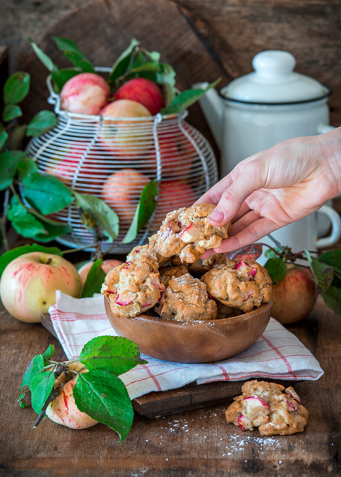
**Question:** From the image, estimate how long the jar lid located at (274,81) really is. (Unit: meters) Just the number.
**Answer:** 0.131

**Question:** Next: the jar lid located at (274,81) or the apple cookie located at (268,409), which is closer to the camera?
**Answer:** apple cookie

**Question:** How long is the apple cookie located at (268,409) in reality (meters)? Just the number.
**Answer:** 0.066

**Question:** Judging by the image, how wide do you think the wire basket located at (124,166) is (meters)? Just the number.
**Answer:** 0.230

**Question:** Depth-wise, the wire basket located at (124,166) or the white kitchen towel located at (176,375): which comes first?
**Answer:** white kitchen towel

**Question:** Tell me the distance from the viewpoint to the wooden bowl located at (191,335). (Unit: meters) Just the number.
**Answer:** 0.635

